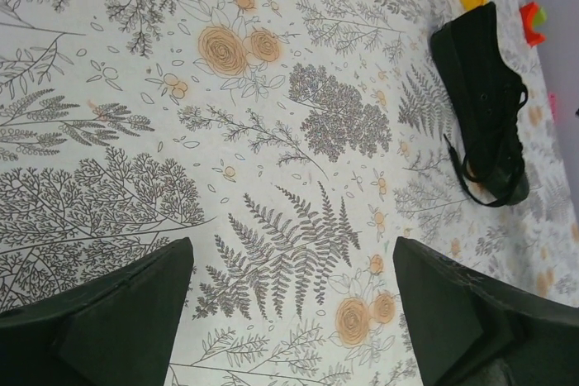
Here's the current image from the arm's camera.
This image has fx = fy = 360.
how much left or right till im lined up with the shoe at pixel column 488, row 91 Maybe 0.235 m to the right.
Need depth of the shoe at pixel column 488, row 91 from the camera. That's 0.434 m.
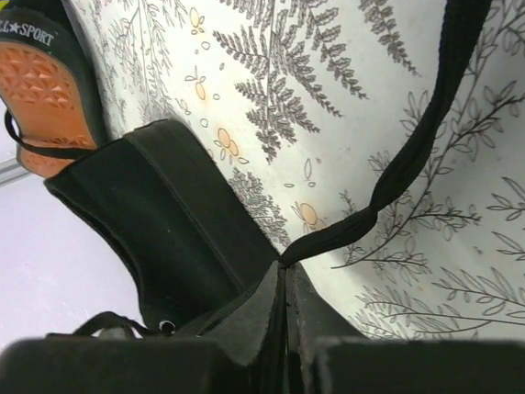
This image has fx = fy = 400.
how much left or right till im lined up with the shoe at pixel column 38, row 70 Maybe 0.174 m to the left.
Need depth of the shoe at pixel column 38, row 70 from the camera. That's 0.274 m.
